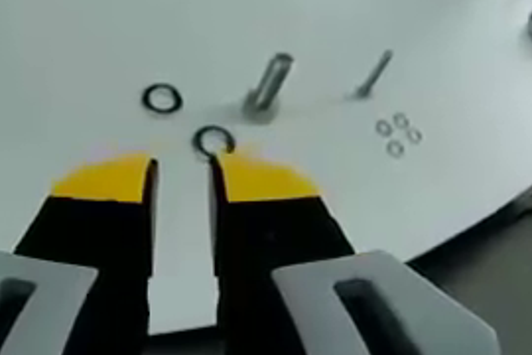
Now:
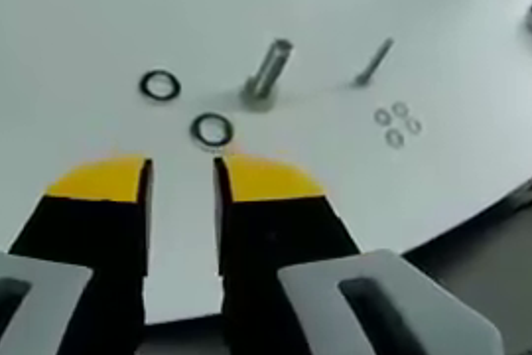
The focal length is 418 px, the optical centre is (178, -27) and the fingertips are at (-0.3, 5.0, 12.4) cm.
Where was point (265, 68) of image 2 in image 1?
[265, 80]
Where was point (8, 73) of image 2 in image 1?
[11, 87]
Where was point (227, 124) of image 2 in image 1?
[229, 136]
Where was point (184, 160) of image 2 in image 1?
[187, 172]
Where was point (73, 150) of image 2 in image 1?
[78, 156]
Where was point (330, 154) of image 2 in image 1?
[331, 165]
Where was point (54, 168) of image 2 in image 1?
[58, 171]
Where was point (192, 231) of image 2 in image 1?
[193, 242]
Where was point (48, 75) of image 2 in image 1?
[50, 88]
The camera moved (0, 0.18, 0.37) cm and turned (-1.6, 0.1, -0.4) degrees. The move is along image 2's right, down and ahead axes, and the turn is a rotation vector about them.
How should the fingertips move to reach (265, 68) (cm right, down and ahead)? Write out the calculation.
Match in image 1: (265, 80)
Lens distortion: small
With the camera's turn undone = (265, 80) rotated by (1.6, -0.1, 0.4) degrees = (263, 68)
Disparity in x = 263 − 265 = -2 px, too small to triangulate
Depth ≈ 34.0 cm
Right of the camera ≈ 7.3 cm
Down from the camera ≈ 7.9 cm
From the fingertips = (right, down, depth) − fingertips = (7.3, 7.9, 34.0) − (-0.3, 5.0, 12.4) = (7.6, 2.9, 21.6) cm
Is that point where the fingertips would close? no
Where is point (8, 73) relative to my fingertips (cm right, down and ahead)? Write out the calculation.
Match in image 1: (11, 87)
Lens distortion: too large to triangulate
Depth ≈ 33.4 cm
Right of the camera ≈ -14.7 cm
Down from the camera ≈ 8.7 cm
From the fingertips = (right, down, depth) − fingertips = (-14.7, 8.7, 33.4) − (-0.3, 5.0, 12.4) = (-14.4, 3.7, 21.0) cm
Is that point where the fingertips would close? no
